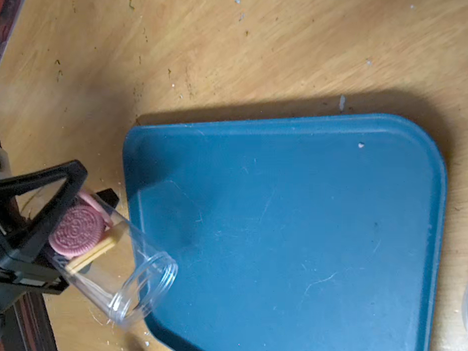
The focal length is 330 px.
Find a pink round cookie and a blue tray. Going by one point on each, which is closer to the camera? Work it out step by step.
Pink round cookie: at (77, 234), depth ≈ 26.2 cm
Blue tray: at (293, 211), depth ≈ 23.5 cm
Comparison: 23.5 < 26.2
Answer: blue tray
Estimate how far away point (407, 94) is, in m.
0.175
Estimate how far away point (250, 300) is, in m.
0.278
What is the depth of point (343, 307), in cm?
22.3
